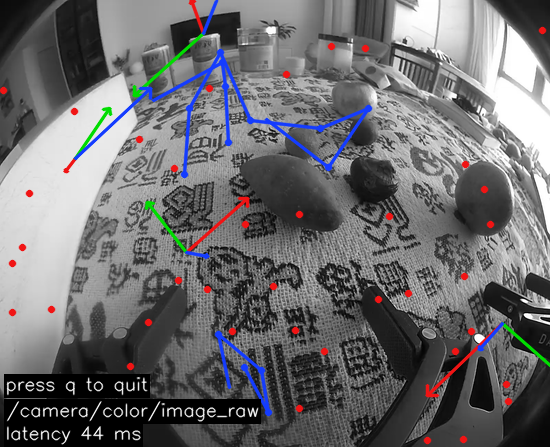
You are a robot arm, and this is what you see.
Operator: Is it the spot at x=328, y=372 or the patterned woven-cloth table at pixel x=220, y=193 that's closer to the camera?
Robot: the spot at x=328, y=372
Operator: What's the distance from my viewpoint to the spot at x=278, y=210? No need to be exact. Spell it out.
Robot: thirteen centimetres
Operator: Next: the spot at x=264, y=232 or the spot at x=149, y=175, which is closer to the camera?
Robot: the spot at x=264, y=232
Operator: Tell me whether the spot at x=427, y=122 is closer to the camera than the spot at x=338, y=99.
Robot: no
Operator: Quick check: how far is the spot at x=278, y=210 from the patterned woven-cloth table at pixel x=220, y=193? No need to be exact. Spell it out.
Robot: six centimetres
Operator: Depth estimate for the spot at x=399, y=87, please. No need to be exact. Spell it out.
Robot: thirty-seven centimetres
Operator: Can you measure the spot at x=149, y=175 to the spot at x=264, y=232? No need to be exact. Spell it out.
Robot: fourteen centimetres
